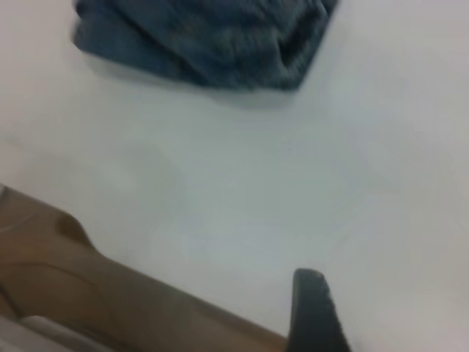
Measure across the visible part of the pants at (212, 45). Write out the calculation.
Real size ~ 24.5 cm
Edges: (76, 45), (319, 45)
Size in pixels = 319 - 76 = 243 px
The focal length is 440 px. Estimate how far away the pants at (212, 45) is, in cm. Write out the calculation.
Depth = focal length * real size / size in pixels = 440 * 24.5 / 243 = 44.4 cm
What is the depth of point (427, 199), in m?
0.431
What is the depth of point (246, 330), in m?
0.400
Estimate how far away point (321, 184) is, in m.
0.439
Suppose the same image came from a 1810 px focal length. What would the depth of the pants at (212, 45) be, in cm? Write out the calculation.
Depth = focal length * real size / size in pixels = 1810 * 24.5 / 243 = 182.5 cm
